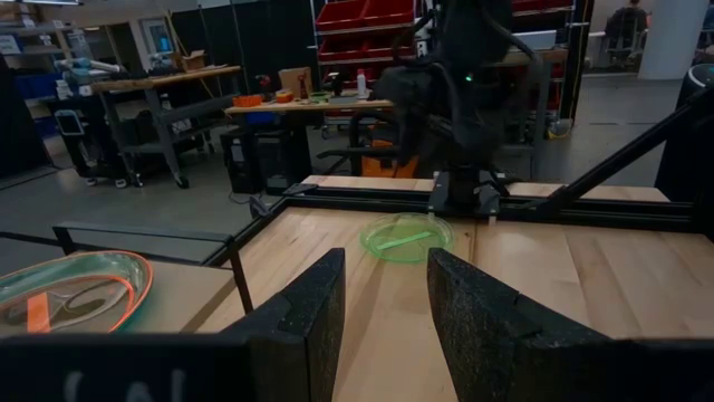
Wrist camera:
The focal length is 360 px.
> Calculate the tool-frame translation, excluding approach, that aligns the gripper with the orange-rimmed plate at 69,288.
Needs 24.3 centimetres to the left and 10.6 centimetres down to point at the orange-rimmed plate at 69,288.
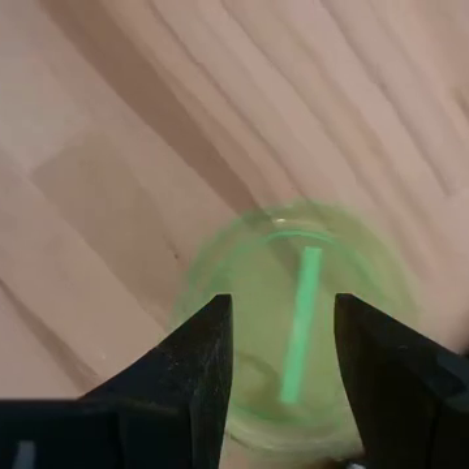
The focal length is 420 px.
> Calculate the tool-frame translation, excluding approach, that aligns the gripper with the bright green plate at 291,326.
Needs 1.6 centimetres to the right and 8.9 centimetres down to point at the bright green plate at 291,326.
